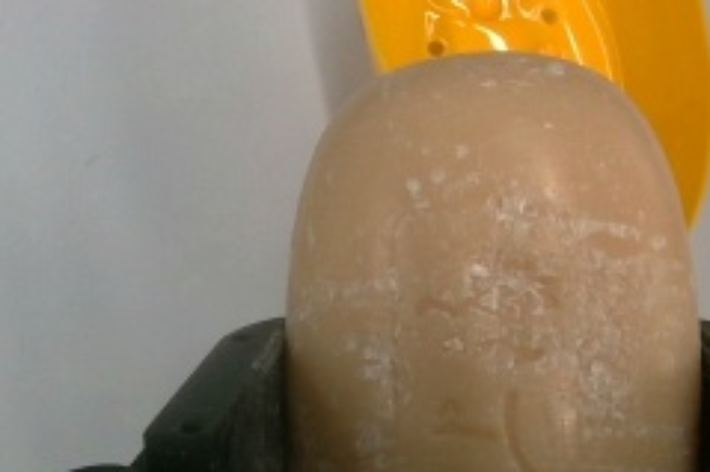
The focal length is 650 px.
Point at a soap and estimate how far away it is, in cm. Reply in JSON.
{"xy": [491, 354], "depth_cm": 7.2}
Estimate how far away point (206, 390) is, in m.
0.074
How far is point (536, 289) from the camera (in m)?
0.072
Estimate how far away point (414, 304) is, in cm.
7.3
